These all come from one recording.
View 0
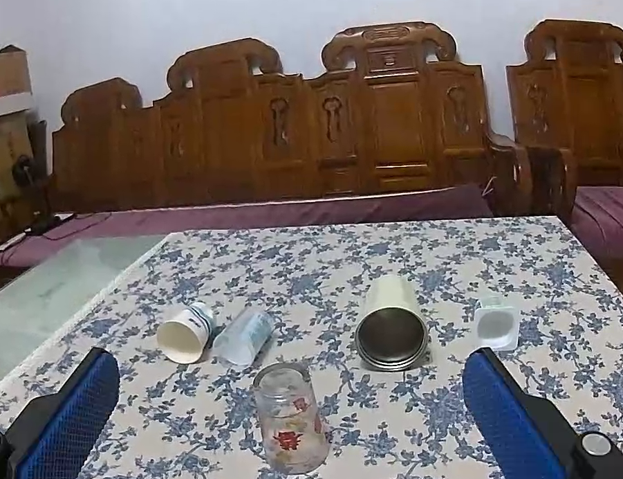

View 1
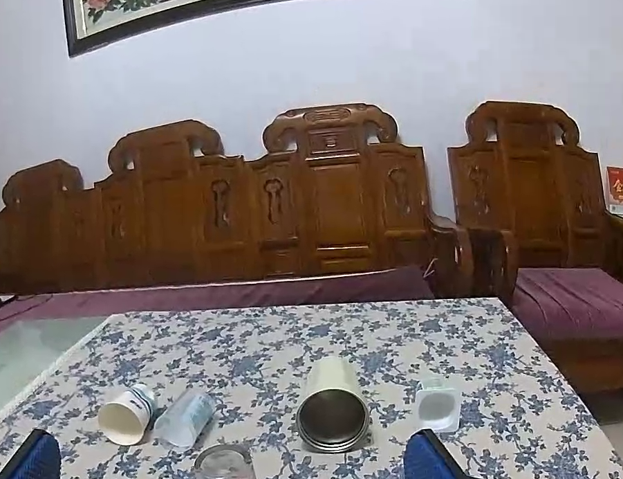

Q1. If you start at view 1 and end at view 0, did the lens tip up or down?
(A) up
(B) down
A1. B

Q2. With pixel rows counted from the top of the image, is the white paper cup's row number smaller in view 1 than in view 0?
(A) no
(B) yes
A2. A

